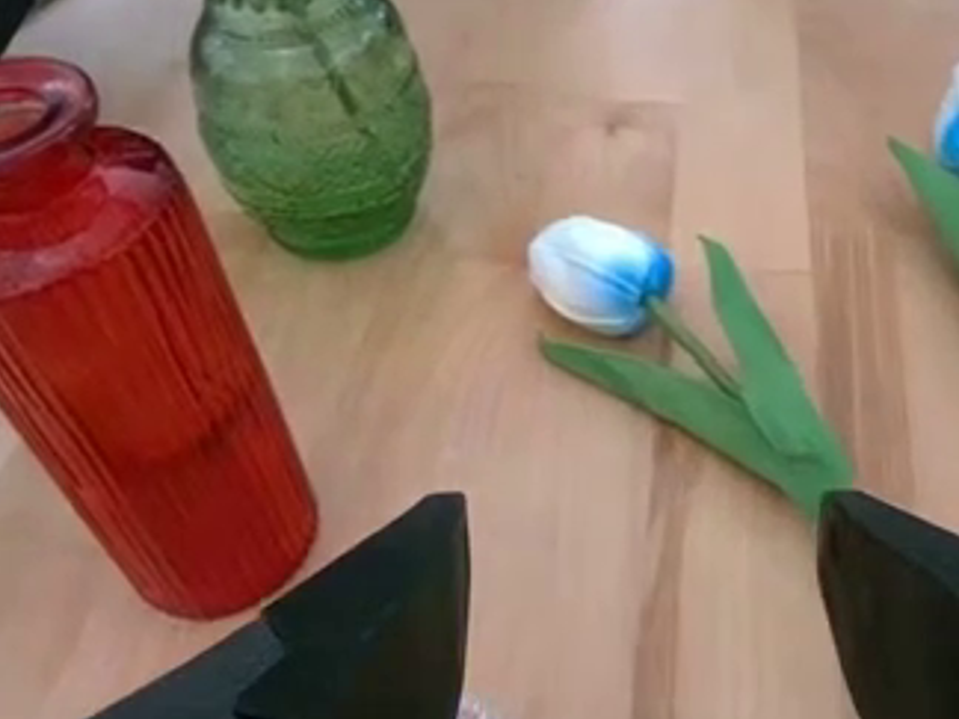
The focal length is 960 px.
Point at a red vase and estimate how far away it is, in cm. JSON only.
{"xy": [108, 347], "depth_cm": 17.7}
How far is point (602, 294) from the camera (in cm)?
29.1
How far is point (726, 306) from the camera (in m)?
0.275
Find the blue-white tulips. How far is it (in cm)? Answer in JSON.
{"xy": [599, 276], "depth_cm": 29.1}
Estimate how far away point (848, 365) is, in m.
0.291
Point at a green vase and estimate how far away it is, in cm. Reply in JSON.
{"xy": [303, 81], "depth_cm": 27.7}
